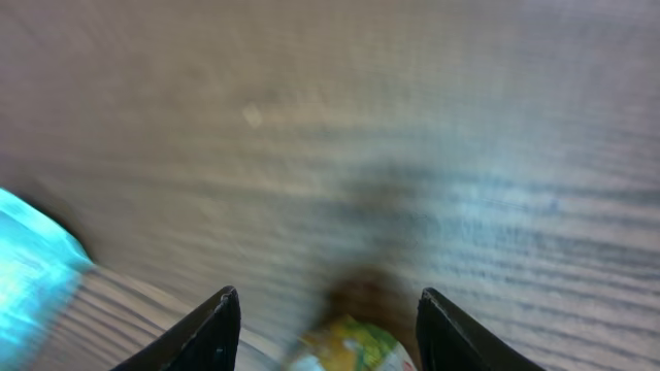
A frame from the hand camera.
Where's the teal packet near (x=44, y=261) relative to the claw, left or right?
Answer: left
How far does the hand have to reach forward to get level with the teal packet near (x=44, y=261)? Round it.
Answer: 0.06 metres
